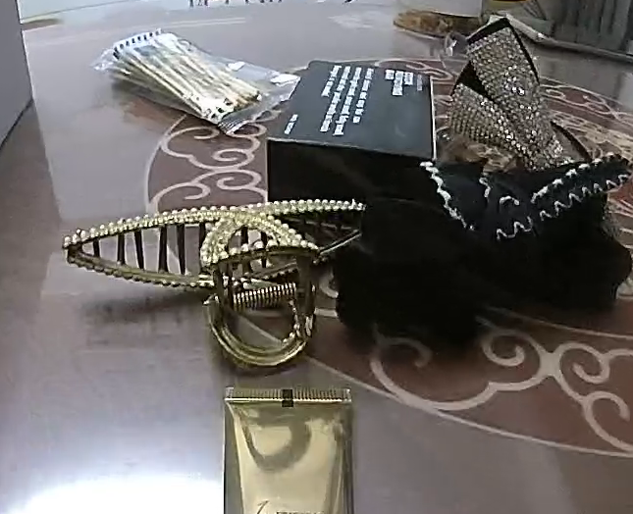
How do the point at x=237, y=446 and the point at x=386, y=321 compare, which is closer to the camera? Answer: The point at x=237, y=446
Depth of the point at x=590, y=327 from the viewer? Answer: 198 millimeters
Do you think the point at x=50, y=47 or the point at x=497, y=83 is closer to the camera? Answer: The point at x=497, y=83
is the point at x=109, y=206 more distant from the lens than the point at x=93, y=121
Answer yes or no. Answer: No
